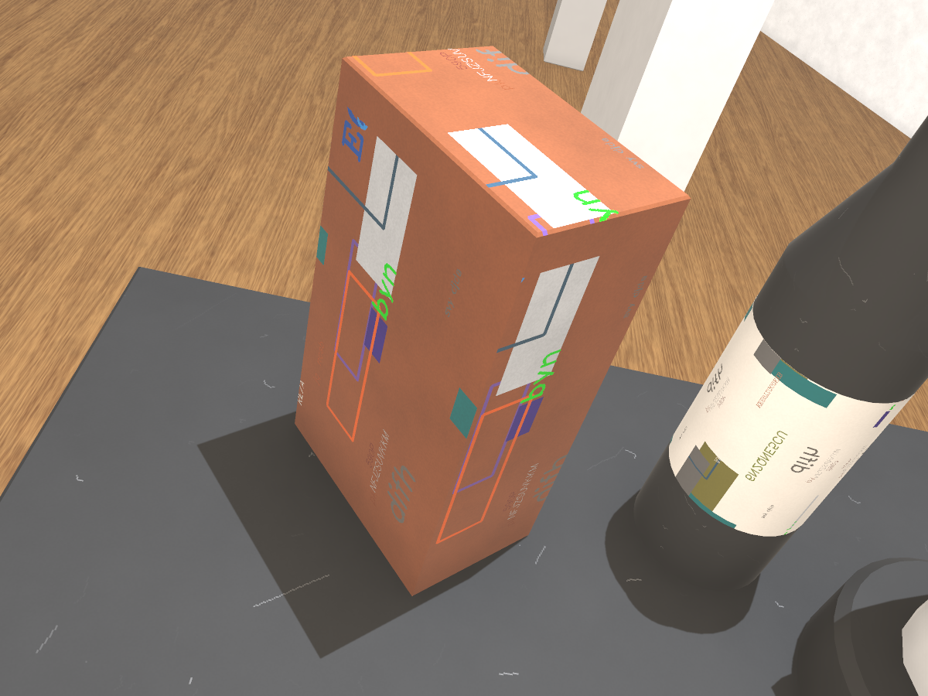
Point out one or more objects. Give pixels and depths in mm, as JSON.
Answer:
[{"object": "box", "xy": [466, 297], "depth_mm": 222}]

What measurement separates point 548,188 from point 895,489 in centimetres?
29.6

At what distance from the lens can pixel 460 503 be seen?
0.887 ft

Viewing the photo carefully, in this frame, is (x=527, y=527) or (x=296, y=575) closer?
(x=296, y=575)

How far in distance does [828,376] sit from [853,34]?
12.755ft

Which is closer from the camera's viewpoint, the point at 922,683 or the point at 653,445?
the point at 922,683

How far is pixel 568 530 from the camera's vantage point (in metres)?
0.340

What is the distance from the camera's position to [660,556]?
337 mm

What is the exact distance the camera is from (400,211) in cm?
23.7

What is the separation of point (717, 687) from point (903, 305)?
15.7 cm

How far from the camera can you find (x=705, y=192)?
8.466 feet

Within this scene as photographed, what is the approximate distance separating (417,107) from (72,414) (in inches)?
7.86

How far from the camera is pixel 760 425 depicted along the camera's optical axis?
0.918 ft

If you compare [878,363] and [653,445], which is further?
[653,445]

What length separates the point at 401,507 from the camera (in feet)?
0.945

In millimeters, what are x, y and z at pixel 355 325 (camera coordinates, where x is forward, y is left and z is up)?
(279, 37, 8)

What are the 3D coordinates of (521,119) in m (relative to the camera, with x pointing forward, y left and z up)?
(0.236, -0.017, 0.066)

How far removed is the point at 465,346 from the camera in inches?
9.03
